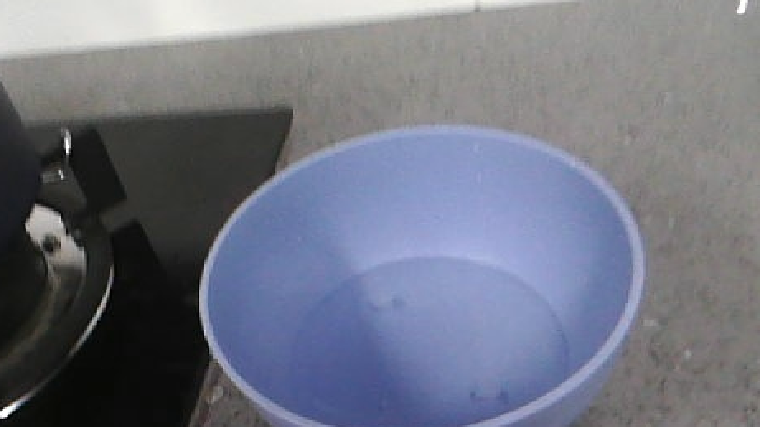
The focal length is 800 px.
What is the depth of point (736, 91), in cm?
40.7
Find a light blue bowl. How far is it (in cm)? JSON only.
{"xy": [421, 295], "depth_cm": 34.1}
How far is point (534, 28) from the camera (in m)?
0.485
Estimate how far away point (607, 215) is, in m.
0.279
